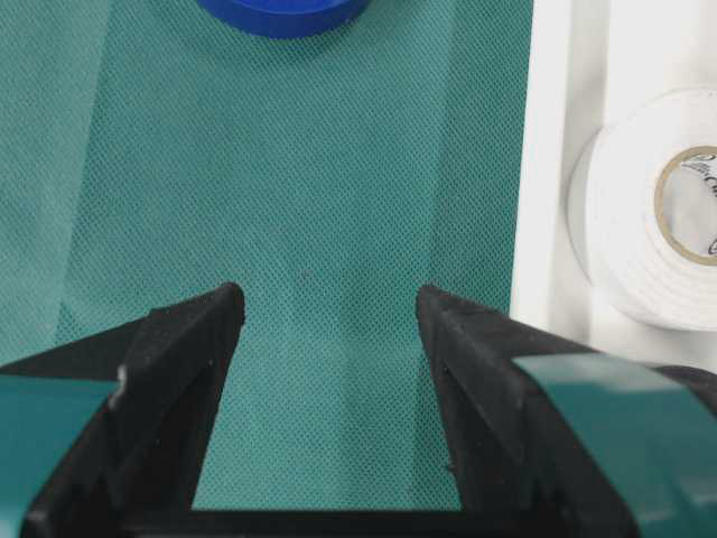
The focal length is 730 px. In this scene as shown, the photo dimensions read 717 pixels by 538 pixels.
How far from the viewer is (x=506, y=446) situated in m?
0.101

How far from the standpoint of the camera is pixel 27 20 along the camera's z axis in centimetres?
21.7

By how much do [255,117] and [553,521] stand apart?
171 millimetres

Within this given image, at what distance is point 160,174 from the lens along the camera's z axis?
0.220 meters

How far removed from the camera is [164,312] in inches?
5.02

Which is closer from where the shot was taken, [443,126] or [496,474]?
[496,474]

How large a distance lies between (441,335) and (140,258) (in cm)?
11.7

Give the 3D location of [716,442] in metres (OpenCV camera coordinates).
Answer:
(0.039, 0.018, 0.079)

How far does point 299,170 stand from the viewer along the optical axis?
226 mm

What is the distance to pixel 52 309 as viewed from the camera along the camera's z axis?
0.694ft

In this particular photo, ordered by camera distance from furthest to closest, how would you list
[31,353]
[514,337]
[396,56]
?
[396,56] > [31,353] > [514,337]

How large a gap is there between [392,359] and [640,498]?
149 millimetres

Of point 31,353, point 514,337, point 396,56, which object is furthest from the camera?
point 396,56

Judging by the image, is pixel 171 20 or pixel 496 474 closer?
pixel 496 474

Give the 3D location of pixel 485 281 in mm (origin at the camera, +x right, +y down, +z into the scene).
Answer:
(42, 1, 233)

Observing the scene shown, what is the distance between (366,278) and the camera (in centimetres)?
22.7

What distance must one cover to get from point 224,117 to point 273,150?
0.018 m

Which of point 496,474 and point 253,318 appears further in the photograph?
point 253,318

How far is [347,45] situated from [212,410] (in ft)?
0.464

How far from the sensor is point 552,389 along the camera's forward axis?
0.090 m

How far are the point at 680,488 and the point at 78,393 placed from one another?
69mm

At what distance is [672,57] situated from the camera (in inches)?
9.73

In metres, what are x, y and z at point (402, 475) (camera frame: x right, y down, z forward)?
(0.015, 0.060, 0.224)
